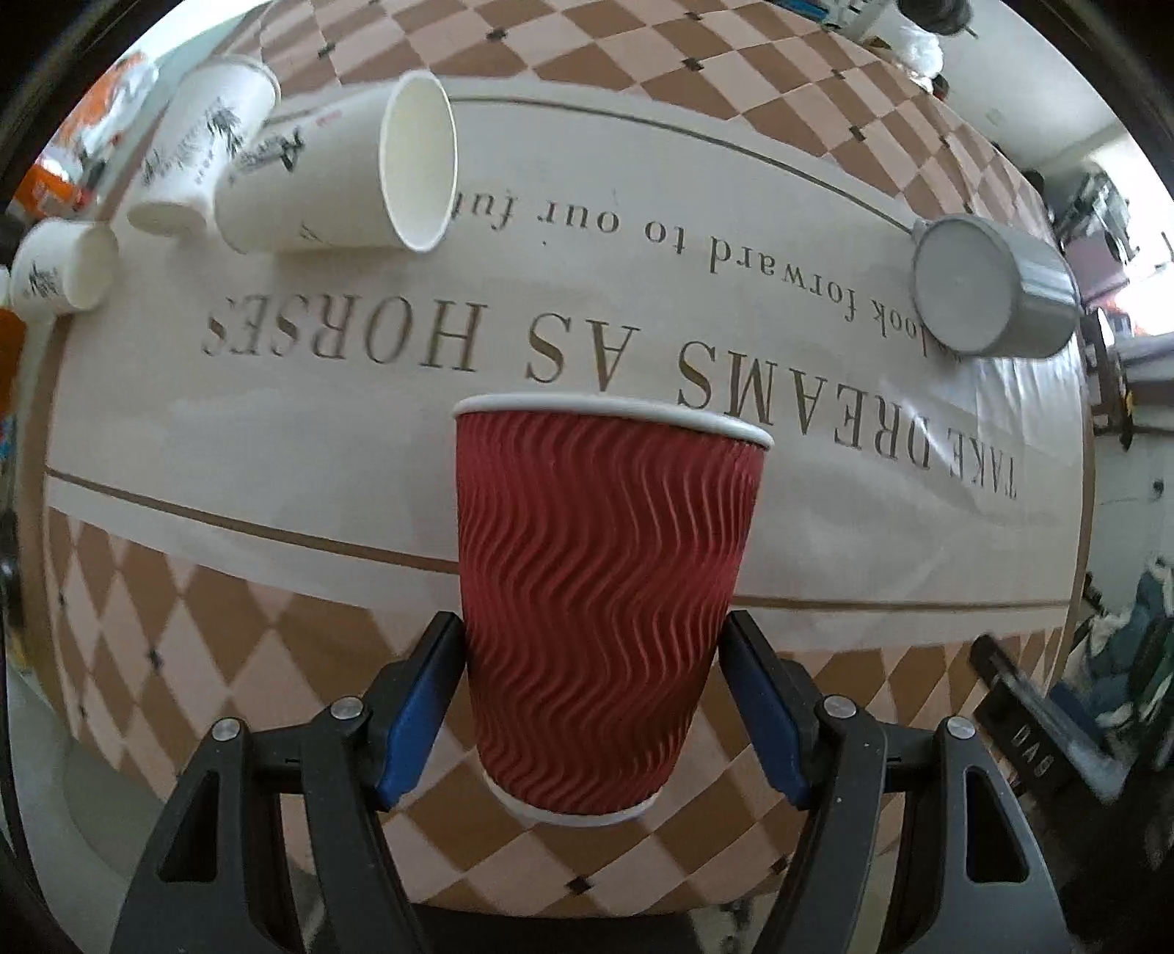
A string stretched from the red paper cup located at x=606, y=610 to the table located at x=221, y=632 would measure 18.9 centimetres.
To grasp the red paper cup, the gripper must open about 6.0 centimetres.
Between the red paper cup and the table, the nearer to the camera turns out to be the red paper cup.
